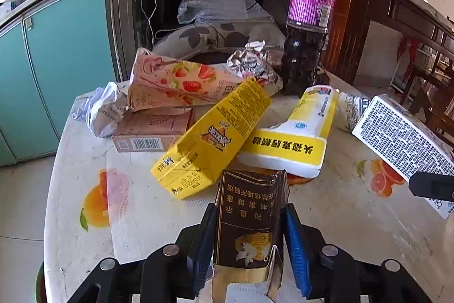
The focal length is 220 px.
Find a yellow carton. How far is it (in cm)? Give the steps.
Pixel: (212, 139)
Endpoints: (196, 121), (235, 156)
Apparent span = sqrt((235 - 196)**2 + (156 - 121)**2) = 52 px
Actual span ~ 3.8 cm
Distance = focal length * actual span / apparent span = 220 * 3.8 / 52 = 16.1 cm
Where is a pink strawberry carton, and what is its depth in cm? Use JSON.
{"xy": [177, 86], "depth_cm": 22.1}
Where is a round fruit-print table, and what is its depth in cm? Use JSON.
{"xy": [338, 202], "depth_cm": 18.9}
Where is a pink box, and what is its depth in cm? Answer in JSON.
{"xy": [153, 132], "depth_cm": 20.3}
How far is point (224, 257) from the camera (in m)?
0.10
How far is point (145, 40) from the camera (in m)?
0.60
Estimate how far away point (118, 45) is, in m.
0.39
